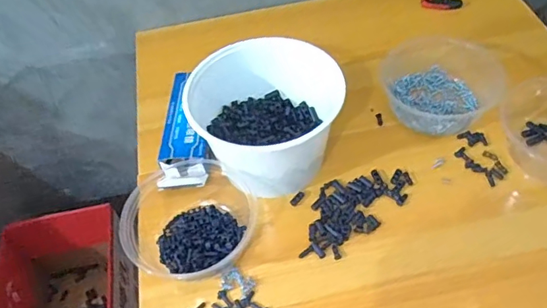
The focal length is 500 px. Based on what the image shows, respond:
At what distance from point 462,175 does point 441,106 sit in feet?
0.34

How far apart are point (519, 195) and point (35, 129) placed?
0.80 metres

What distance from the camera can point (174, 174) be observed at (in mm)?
576

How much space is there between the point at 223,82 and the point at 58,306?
744 millimetres

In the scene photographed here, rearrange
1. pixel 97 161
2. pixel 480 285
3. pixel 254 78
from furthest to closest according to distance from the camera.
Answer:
1. pixel 97 161
2. pixel 254 78
3. pixel 480 285

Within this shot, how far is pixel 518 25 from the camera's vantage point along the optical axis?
27.15 inches

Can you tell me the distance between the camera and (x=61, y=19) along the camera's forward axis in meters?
0.76

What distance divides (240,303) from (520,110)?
393 mm

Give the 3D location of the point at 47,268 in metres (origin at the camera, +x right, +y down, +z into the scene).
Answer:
(-0.479, 0.243, 1.048)

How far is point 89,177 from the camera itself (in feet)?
3.32

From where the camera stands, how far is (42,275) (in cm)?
104.5

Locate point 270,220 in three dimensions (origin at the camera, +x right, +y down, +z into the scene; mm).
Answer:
(-3, 72, 533)

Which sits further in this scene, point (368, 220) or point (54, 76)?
point (54, 76)

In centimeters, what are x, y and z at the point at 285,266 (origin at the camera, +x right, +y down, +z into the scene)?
(1.2, 11.6, 50.9)

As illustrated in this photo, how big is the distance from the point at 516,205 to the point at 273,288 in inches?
10.75

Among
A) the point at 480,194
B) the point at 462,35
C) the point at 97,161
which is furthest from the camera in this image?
the point at 97,161

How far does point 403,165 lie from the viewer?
0.57 meters

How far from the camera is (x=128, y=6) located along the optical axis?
2.542ft

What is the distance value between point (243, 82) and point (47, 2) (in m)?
0.36

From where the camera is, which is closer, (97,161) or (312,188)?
(312,188)

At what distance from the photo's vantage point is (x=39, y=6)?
0.73 meters

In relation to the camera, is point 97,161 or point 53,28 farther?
point 97,161

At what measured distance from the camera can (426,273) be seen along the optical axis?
49.3 centimetres
